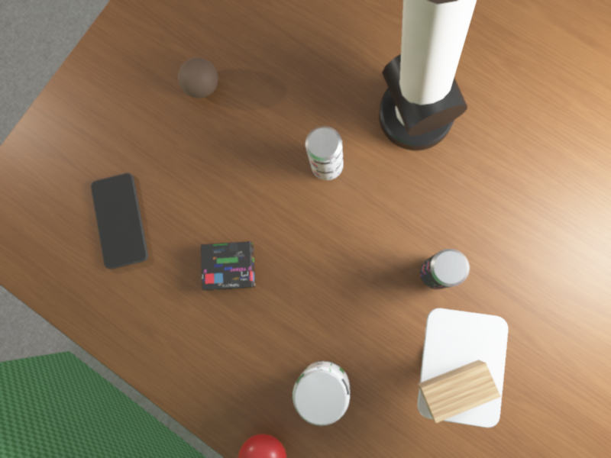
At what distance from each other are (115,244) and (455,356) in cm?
57.6

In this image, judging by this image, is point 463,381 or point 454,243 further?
point 454,243

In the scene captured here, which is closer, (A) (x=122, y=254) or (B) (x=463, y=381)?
(B) (x=463, y=381)

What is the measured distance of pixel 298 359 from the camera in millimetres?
921

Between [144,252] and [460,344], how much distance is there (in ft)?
1.730

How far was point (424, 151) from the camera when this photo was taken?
3.118 feet

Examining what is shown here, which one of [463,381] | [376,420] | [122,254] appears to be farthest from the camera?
[122,254]

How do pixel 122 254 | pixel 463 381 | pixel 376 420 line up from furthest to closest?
1. pixel 122 254
2. pixel 376 420
3. pixel 463 381

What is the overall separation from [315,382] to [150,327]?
31.4cm

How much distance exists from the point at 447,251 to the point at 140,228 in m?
0.507

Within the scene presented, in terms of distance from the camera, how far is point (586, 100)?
94.0 cm

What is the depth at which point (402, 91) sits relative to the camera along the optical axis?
81.3 centimetres

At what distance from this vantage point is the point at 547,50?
95.7 cm

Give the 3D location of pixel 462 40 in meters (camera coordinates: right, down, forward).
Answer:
(0.175, -0.210, 0.634)

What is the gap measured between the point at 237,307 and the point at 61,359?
109.9cm

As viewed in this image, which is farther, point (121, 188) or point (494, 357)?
point (121, 188)

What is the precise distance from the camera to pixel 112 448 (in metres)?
1.475

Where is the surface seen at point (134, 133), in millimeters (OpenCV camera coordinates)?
(-298, -168, 995)

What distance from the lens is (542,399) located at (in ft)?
2.897

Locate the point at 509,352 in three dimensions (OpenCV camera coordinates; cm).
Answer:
(32.2, 19.4, 89.6)

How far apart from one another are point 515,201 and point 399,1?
39.9 cm

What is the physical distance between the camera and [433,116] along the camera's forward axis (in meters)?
0.806

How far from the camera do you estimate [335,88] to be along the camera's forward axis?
38.47 inches
